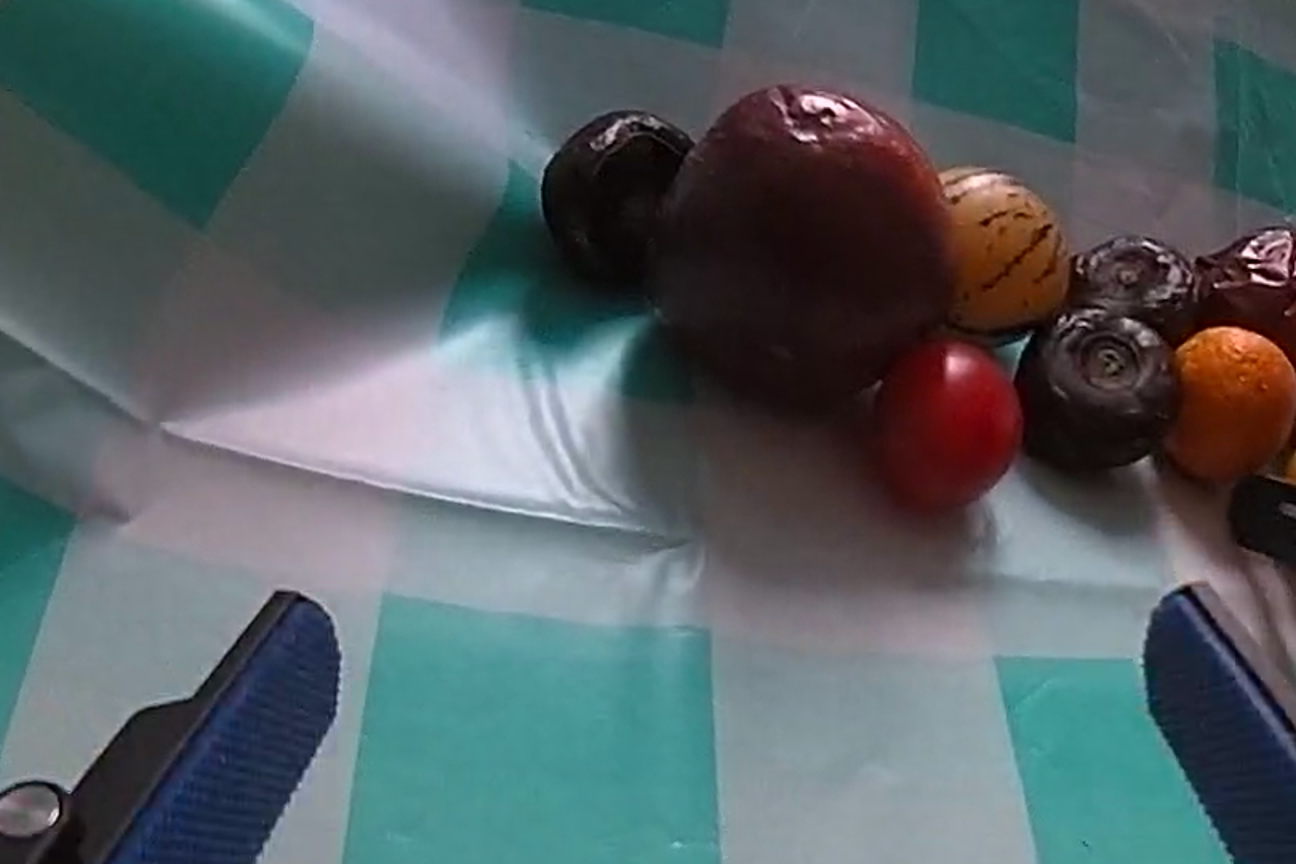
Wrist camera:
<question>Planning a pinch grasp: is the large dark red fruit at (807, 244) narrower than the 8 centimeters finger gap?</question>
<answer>yes</answer>
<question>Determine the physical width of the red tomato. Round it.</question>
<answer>about 3 centimeters</answer>
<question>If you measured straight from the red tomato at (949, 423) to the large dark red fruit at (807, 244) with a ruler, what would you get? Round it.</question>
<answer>about 5 centimeters</answer>
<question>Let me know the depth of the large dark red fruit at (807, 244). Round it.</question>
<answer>about 18 centimeters</answer>
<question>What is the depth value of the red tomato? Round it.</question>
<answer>about 19 centimeters</answer>
